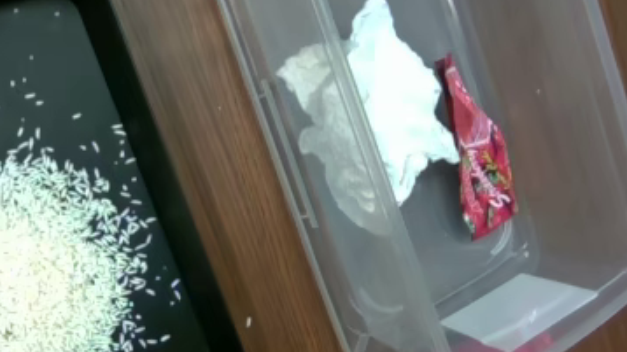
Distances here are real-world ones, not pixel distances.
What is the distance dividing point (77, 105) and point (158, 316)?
13.7 cm

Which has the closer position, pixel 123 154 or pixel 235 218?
pixel 123 154

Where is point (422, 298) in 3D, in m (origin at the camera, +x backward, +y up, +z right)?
(-0.309, -0.065, 0.057)

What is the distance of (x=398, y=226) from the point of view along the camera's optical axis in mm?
306

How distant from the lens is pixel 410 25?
443 millimetres

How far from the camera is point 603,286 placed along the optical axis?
38.5 cm

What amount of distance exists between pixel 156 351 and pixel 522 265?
0.940ft

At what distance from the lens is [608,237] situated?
1.343 feet

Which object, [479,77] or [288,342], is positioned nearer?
[288,342]

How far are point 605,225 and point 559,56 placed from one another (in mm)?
117

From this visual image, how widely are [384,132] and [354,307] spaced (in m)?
0.12

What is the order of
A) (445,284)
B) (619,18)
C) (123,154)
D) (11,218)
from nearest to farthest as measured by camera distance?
(11,218), (123,154), (445,284), (619,18)

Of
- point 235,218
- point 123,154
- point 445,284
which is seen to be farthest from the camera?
point 445,284

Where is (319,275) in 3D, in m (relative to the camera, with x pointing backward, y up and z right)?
(-0.391, -0.068, 0.003)

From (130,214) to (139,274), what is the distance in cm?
3.7

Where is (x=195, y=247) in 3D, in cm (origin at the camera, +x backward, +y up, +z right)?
(-33.8, -4.4, -7.2)

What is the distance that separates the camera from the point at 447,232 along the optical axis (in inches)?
17.51

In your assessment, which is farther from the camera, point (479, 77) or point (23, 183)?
point (479, 77)

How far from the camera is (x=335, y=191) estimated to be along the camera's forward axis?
1.259 feet

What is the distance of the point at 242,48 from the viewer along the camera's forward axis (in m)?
0.37

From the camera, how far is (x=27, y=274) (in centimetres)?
30.4

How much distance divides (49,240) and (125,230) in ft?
0.14

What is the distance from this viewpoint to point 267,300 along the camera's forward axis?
0.38 m
